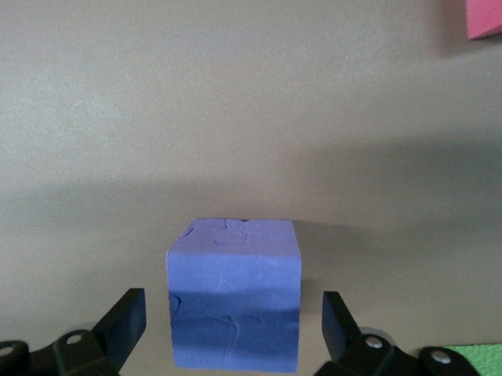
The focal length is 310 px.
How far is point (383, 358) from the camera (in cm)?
9.7
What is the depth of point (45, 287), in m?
0.201
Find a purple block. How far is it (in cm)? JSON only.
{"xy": [234, 269], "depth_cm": 12.8}
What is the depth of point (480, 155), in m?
0.176
